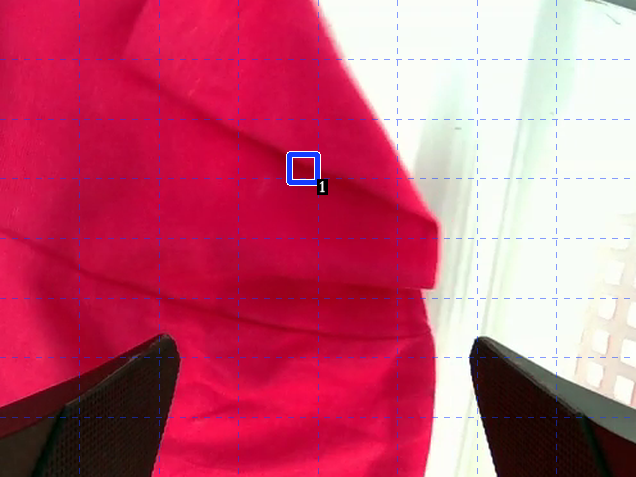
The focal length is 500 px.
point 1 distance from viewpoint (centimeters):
17
